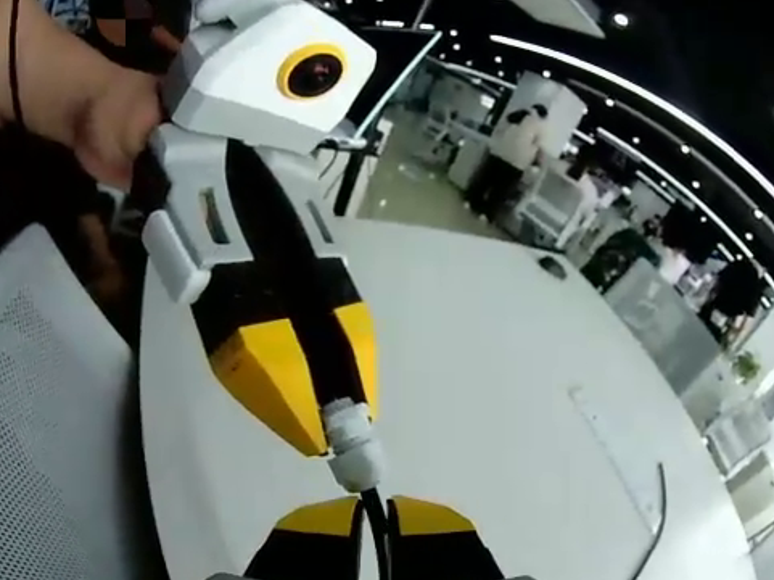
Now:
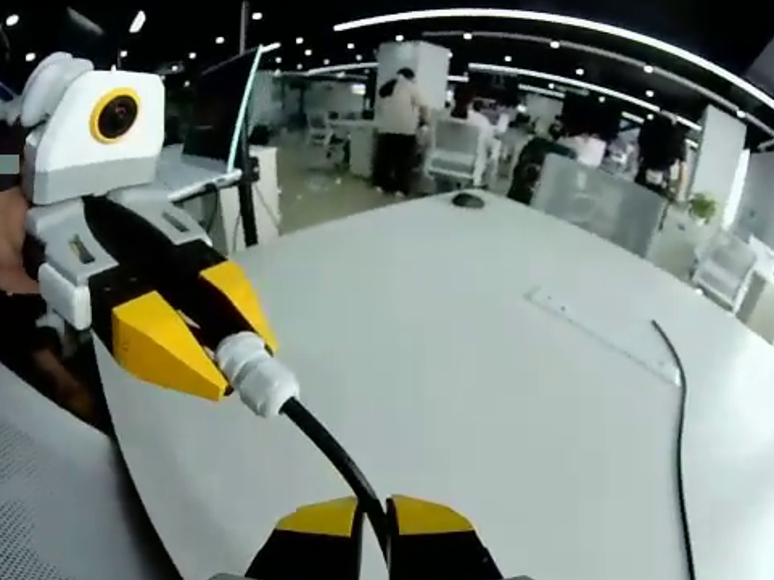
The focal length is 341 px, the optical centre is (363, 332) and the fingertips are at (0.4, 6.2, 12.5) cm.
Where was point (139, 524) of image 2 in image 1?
[130, 454]
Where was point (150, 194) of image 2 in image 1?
[301, 168]
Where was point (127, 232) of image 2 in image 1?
[269, 215]
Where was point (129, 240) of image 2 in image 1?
[269, 228]
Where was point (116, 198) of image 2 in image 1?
[265, 157]
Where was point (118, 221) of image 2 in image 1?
[261, 192]
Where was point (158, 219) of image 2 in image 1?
[303, 209]
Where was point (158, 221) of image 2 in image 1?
[303, 211]
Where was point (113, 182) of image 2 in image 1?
[270, 139]
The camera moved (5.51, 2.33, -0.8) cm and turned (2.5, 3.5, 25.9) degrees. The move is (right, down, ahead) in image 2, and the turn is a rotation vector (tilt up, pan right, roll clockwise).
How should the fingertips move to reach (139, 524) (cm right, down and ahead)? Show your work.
Match in image 1: (130, 454)
Lens distortion: too large to triangulate
Depth by eye ≈ 21.7 cm
Right of the camera ≈ -19.8 cm
Down from the camera ≈ 16.9 cm
Offset = (right, down, depth) - fingertips = (-19.8, 16.9, 21.7) - (0.4, 6.2, 12.5) = (-20.2, 10.7, 9.2) cm
Between the fingers? no
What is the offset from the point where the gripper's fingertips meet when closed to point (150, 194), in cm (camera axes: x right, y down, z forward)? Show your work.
Match in image 1: (301, 168)
Lens distortion: too large to triangulate
Depth by eye ≈ 15.4 cm
Right of the camera ≈ -12.1 cm
Down from the camera ≈ -7.9 cm
Offset = (right, down, depth) - fingertips = (-12.1, -7.9, 15.4) - (0.4, 6.2, 12.5) = (-12.5, -14.1, 2.9) cm
Between the fingers? no
